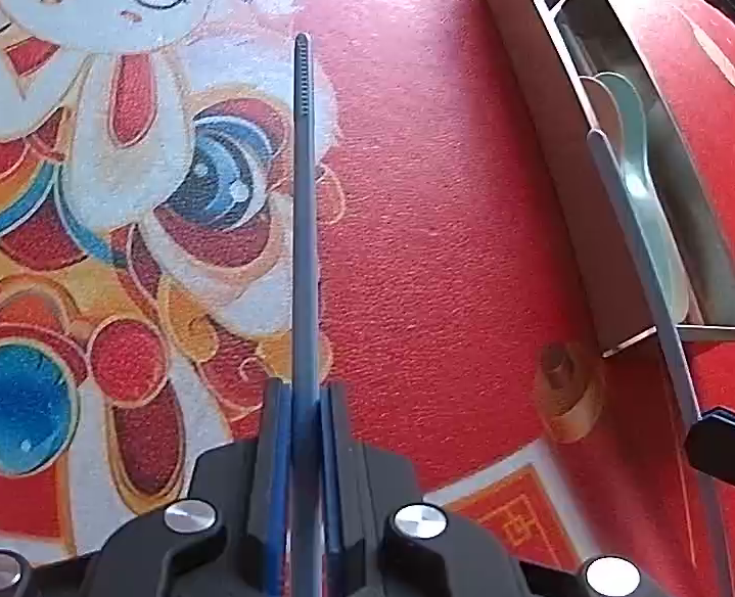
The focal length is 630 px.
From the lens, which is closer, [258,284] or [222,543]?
[222,543]

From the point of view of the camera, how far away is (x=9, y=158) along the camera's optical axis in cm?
18.5

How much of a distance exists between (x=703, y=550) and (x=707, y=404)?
8.1cm

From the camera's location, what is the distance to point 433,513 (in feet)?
0.282

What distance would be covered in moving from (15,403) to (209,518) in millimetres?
110

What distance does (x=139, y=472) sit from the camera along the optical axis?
0.554 ft

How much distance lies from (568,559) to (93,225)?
8.43 inches

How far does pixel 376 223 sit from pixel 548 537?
0.463ft

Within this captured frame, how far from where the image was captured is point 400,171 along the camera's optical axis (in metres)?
0.266

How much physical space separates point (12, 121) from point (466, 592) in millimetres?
207

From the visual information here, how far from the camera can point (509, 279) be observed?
10.61 inches

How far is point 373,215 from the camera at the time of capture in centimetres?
24.9

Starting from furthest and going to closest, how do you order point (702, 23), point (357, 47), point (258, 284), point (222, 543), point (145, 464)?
point (702, 23)
point (357, 47)
point (258, 284)
point (145, 464)
point (222, 543)

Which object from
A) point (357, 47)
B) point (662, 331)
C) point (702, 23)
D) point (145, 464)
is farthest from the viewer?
point (702, 23)

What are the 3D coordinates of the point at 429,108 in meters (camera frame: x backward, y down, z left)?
(-0.293, -0.091, -0.031)

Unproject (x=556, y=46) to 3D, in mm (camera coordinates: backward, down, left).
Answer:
(-302, -129, -102)

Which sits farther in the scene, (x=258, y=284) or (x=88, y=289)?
(x=258, y=284)

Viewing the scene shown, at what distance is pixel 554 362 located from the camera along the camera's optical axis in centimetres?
26.2

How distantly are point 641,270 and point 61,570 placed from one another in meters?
0.243

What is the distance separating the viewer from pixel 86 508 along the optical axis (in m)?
0.157

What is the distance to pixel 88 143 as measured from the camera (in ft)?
0.663

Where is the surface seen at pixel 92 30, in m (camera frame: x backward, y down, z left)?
(-0.222, -0.108, 0.111)
